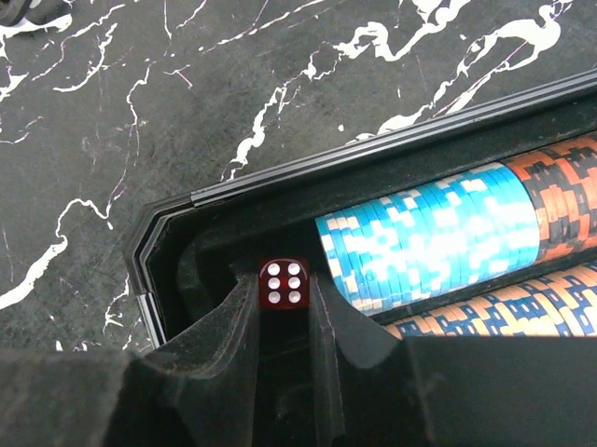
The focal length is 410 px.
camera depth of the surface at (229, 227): 0.141 m
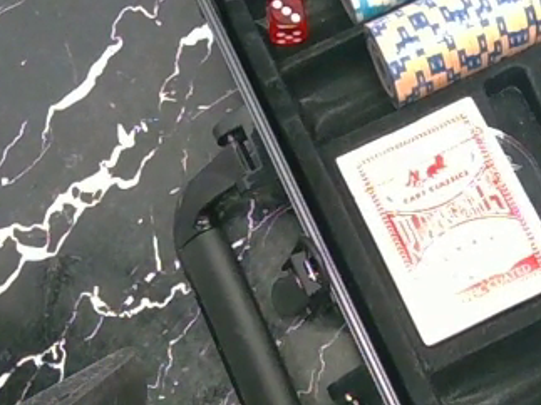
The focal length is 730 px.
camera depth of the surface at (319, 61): 0.340 m
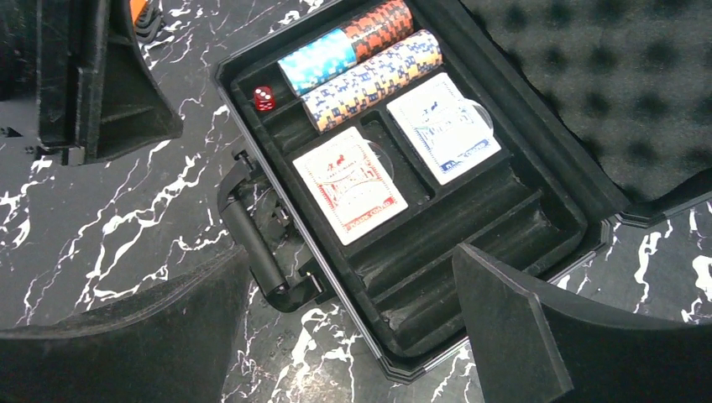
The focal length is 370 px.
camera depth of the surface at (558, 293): 0.091 m
